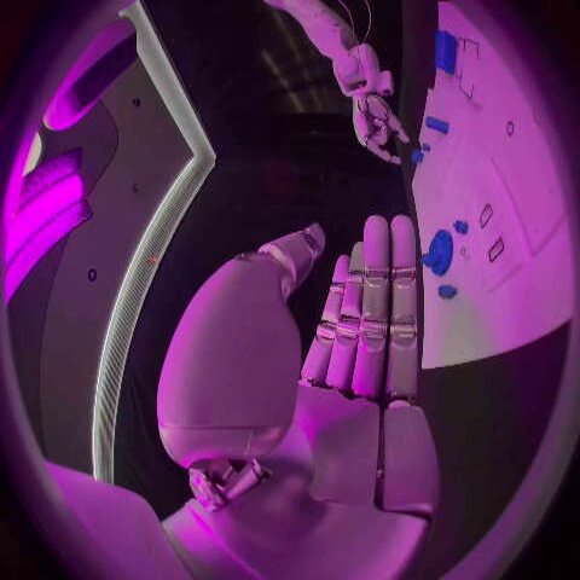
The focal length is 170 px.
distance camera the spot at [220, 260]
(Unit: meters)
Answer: 0.938 meters.
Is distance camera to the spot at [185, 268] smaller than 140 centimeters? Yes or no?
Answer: Yes.
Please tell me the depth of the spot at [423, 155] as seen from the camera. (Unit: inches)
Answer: 9.7 inches.
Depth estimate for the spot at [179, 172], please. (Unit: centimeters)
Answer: 124.1 centimeters.
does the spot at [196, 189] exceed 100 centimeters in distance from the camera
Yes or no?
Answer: Yes.
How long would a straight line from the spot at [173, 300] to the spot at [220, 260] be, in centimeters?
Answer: 40.6 centimeters.
